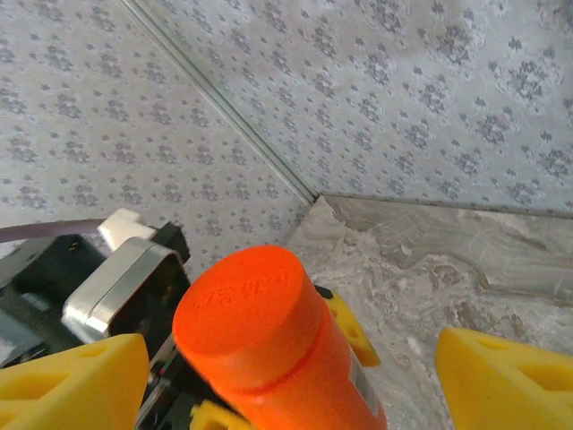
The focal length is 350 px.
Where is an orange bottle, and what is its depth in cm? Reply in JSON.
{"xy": [255, 329], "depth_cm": 10.6}
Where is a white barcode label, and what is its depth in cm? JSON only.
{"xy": [359, 380], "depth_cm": 14.1}
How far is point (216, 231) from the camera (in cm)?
86.3
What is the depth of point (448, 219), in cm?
61.8
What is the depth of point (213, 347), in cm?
10.6
